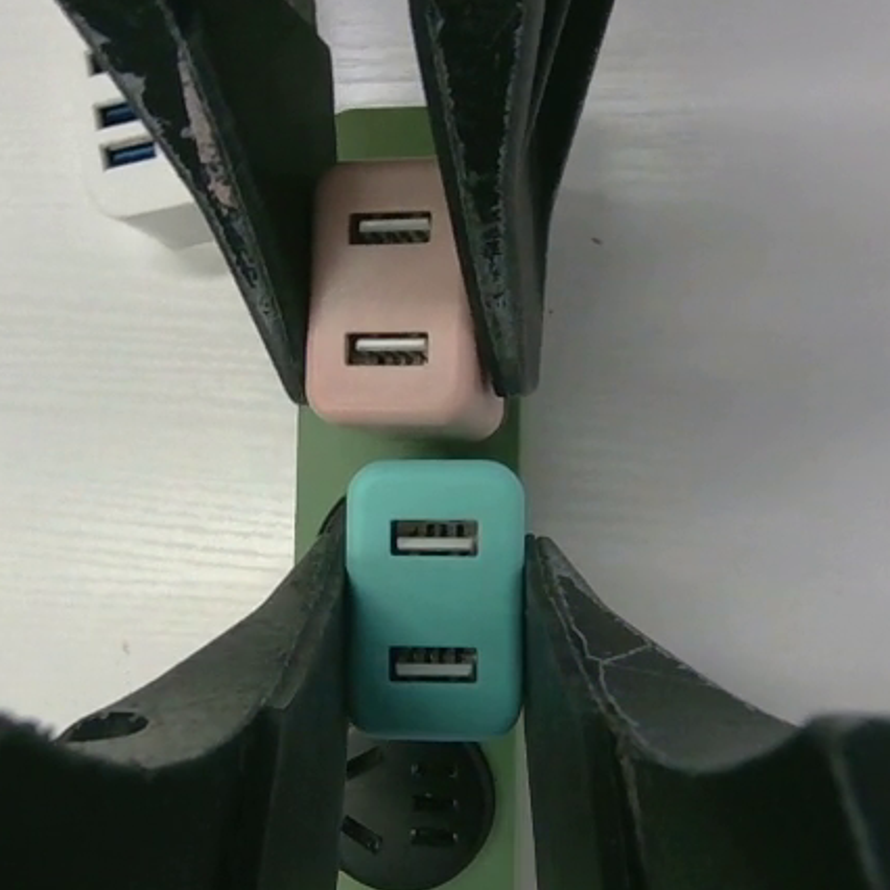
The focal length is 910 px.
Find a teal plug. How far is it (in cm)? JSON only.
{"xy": [433, 510], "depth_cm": 12.8}
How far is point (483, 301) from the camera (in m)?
0.12
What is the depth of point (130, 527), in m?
0.24
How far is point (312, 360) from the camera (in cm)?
13.3
